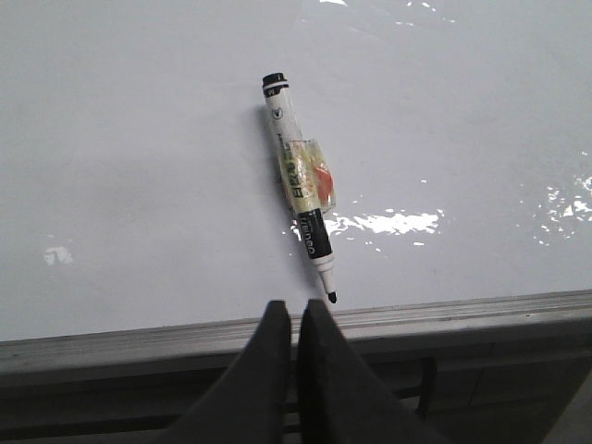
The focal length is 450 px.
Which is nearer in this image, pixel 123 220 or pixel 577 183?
pixel 123 220

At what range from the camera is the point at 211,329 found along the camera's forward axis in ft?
0.915

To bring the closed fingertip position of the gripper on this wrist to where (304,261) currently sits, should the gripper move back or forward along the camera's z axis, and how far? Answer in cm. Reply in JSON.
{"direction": "forward", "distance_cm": 16.8}

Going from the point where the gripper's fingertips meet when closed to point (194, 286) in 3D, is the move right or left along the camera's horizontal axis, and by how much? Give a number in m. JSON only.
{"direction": "left", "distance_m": 0.062}

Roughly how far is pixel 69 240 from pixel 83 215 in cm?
1.6

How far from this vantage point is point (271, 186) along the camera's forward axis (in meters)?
0.283

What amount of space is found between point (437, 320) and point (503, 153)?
0.375 ft

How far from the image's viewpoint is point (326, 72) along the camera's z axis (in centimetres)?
28.4

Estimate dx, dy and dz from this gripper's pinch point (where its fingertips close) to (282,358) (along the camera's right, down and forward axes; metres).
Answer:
(-0.002, -0.004, -0.031)

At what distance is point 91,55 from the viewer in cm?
27.5

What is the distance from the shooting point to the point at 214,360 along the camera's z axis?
0.914 ft

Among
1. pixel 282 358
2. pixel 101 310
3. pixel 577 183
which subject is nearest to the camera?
pixel 282 358

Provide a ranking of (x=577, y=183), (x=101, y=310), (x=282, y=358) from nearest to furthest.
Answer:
(x=282, y=358), (x=101, y=310), (x=577, y=183)

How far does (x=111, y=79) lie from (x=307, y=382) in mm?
243

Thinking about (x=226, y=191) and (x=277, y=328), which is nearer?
(x=277, y=328)

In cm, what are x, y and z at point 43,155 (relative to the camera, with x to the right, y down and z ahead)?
(-15.0, -2.8, 27.3)

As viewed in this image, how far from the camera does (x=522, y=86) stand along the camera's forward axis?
0.293m

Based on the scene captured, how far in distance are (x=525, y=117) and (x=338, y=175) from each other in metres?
0.126

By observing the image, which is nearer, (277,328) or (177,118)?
(277,328)

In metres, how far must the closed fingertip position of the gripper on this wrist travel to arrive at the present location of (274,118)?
0.162

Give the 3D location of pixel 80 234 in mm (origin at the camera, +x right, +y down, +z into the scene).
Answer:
(-129, 18, 274)

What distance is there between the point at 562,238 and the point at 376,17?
0.184 meters

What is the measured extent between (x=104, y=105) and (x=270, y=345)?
0.768ft

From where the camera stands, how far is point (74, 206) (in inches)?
10.79

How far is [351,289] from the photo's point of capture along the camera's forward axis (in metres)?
0.286

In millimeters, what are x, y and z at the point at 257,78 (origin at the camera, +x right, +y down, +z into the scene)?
(-24, -77, 282)

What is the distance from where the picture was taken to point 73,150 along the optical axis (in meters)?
0.274
